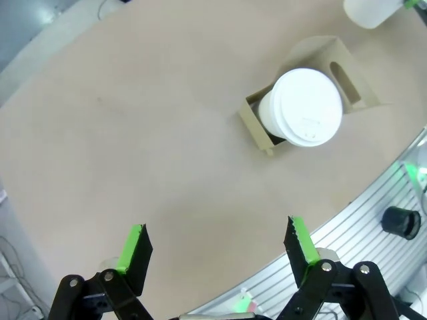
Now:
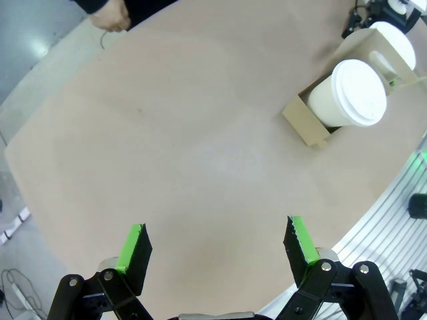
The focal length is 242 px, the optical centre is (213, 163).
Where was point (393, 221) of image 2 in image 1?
[364, 231]
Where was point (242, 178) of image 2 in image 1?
[192, 174]
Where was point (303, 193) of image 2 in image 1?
[254, 196]
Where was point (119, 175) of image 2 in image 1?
[79, 159]
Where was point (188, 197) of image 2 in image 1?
[139, 187]
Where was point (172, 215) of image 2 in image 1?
[123, 202]
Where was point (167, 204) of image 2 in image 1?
[120, 191]
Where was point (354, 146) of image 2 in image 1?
[319, 152]
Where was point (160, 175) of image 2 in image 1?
[115, 163]
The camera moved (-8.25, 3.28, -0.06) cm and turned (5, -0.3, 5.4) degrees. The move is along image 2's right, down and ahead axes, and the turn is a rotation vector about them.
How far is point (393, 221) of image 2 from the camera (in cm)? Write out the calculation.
In image 1: (364, 231)
Lens distortion: too large to triangulate
Depth ≈ 56.3 cm
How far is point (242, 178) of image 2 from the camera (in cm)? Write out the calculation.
In image 1: (192, 174)
Lens distortion: small
Without the rotation = (192, 174) rotated by (-5, 0.3, -5.4) degrees = (195, 197)
Parallax in x = 195 - 242 = -47 px
Pixels from centre = 195 - 213 = -18 px
Depth = (focal length * move right - pixels from centre * move ahead) / parallax = (242 * (-8.25) - (-18) * (-0.06)) / (-47) = (-1996.5 - 1.08) / (-47) = -1997.58 / (-47) = 42.5 cm
